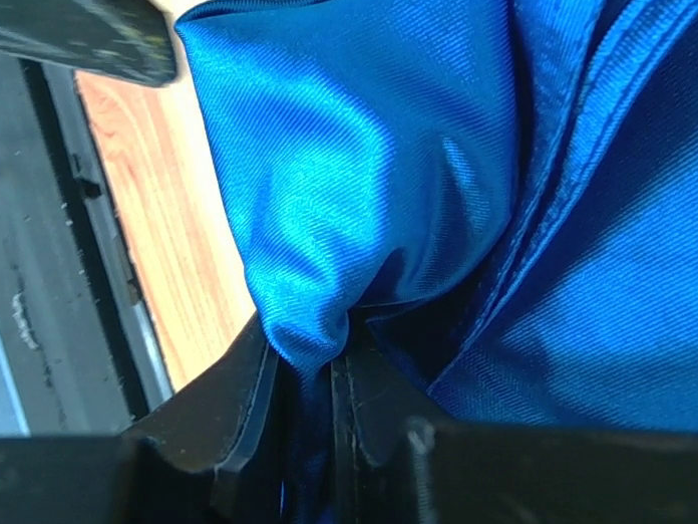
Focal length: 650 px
Which is the closer of the two, point (88, 273) or point (534, 404)? Use a full sentence. Out of point (88, 273) and point (534, 404), closest to the camera is point (534, 404).
Estimate how far from the lens point (37, 314) is. Measure in cm. No need to be exact. Use a full sentence. Point (37, 314) sits 29 cm from the camera.
i need the depth for point (246, 169)
Measure in cm. No need to be exact. Use a full sentence. From the lens, point (246, 169) is about 11 cm away.
Range to point (235, 349)? Measure in cm. No need to be exact. Use a full sentence. Judging by eye, point (235, 349) is 11 cm from the camera.
Tell me if point (461, 198) is nearer to the camera than 6 cm. Nope
the depth at point (347, 188)? Measure in cm. No need to be exact. Use a full sentence. Point (347, 188) has a depth from the camera of 10 cm.
